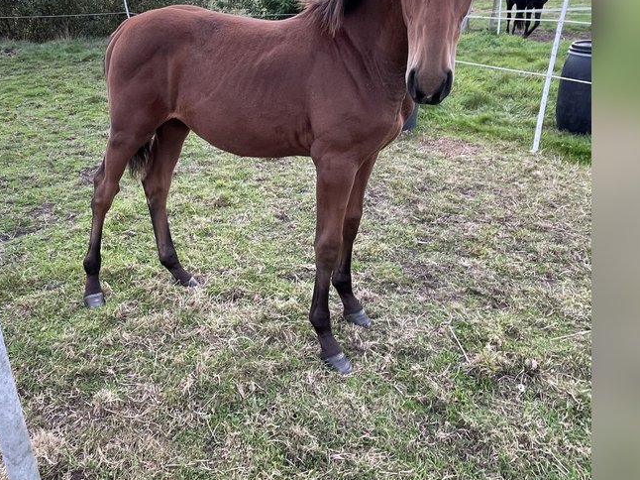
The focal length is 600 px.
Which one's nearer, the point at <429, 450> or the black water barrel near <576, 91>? the point at <429, 450>
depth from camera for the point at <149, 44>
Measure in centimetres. 266.6 cm
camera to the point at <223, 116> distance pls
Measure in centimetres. 252.4 cm
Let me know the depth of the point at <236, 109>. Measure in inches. 98.2 in
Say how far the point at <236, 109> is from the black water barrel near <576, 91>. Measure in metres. 3.134 m
